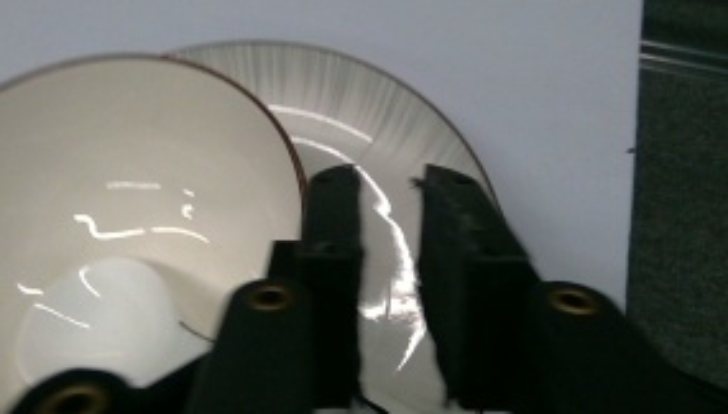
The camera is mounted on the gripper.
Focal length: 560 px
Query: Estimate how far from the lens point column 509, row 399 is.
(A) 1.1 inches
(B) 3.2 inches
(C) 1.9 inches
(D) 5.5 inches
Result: B
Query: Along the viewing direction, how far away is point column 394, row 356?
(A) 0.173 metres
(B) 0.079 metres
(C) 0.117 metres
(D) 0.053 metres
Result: A
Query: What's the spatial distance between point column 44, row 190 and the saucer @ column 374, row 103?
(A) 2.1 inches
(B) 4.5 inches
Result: B
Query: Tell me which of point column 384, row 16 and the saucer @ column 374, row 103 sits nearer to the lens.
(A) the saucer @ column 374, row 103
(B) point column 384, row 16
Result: A
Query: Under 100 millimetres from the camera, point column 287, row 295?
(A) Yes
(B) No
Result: A
